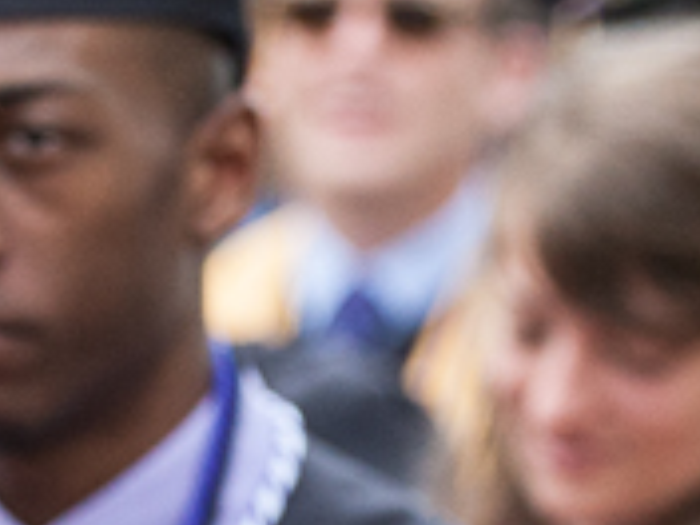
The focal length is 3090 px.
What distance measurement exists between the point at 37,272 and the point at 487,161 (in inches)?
215

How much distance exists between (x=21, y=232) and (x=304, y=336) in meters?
3.17

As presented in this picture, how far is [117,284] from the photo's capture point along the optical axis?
3993mm

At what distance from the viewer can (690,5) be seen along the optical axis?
6.68 meters

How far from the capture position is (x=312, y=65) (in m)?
6.82

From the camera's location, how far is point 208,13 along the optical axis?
4.22 m

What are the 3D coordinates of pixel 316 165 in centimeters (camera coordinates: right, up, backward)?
(-8, 22, -691)

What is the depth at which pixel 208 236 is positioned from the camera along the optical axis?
4.22m

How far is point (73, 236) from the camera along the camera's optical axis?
13.1 ft

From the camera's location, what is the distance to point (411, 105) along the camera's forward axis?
6.80 m

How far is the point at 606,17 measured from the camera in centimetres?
708

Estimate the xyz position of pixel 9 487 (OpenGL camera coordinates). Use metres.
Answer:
(-0.45, -0.30, -4.08)

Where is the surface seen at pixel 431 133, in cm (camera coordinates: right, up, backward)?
(18, 28, -685)

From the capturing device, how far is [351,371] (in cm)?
598

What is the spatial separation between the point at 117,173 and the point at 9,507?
47 centimetres

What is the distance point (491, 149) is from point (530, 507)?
4.50 metres
